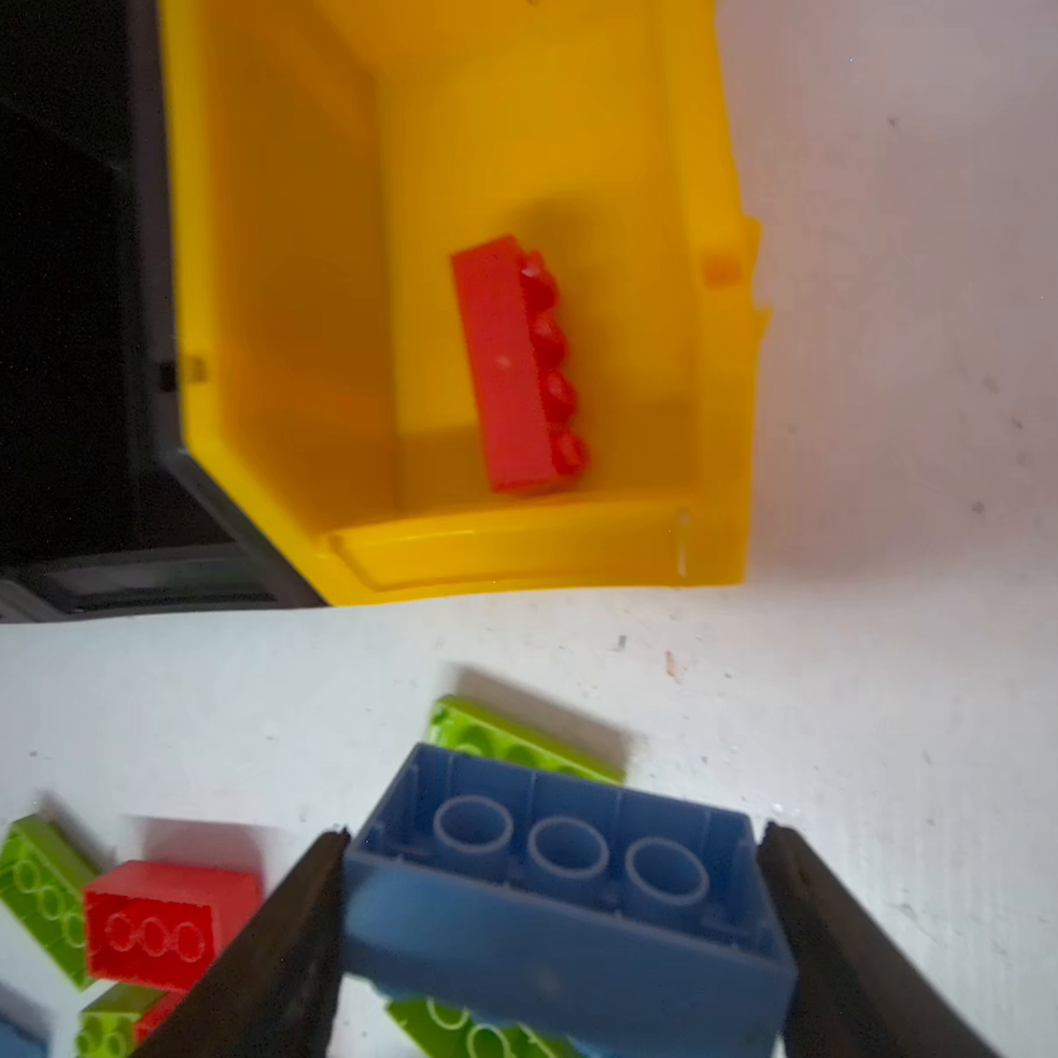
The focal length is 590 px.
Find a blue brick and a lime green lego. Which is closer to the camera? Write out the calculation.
Blue brick: pixel (603, 945), depth ≈ 7.1 cm
Lime green lego: pixel (39, 879), depth ≈ 24.6 cm
Comparison: 7.1 < 24.6
Closer: blue brick
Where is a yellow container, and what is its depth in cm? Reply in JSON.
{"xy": [385, 134], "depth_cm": 20.4}
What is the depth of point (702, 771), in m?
0.180
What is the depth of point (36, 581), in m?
0.197
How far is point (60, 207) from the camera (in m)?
0.220
